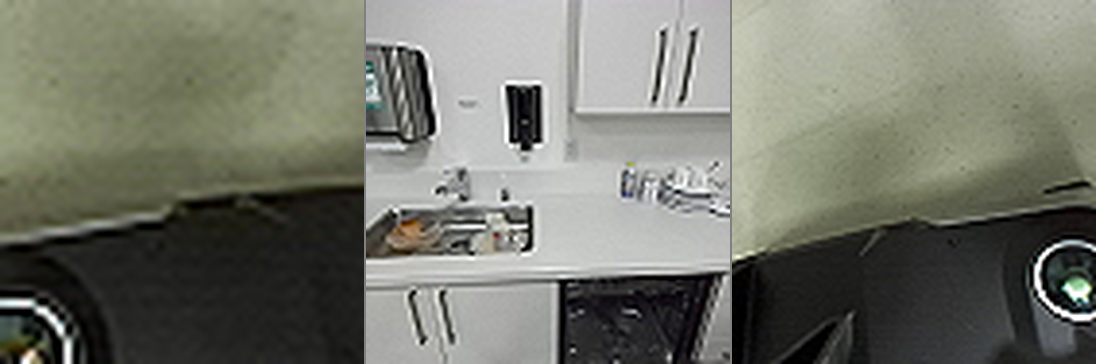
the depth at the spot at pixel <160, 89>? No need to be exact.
approximately 685 millimeters
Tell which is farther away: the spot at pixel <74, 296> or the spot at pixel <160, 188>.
the spot at pixel <160, 188>
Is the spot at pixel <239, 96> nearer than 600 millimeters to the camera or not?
no
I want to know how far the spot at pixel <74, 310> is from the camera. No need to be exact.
approximately 311 millimeters
